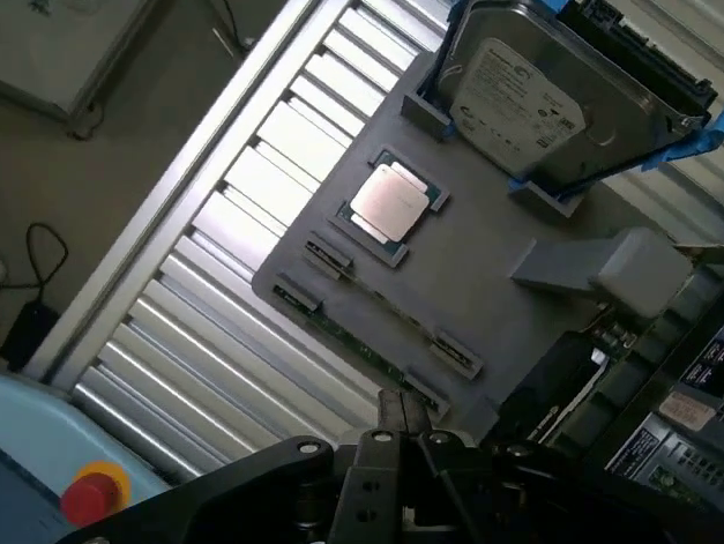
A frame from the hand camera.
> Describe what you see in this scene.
A grey fixture holding computer parts sits on a slatted metal surface, seen from above. The parts include a square processor, two thin circuit boards and a hard drive with blue material around it. A black gripper reaches in from the bottom edge, and a red button on a yellow base is at the lower left.
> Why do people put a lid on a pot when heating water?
A lid keeps heat and steam in, so the water boils sooner.
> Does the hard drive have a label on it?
Yes, there is a pale printed label on its metal face.
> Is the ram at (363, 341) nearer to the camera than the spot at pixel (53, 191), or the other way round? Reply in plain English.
The ram at (363, 341), it seems.
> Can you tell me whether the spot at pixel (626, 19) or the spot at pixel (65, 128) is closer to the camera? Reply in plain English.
Looks like the spot at pixel (626, 19).
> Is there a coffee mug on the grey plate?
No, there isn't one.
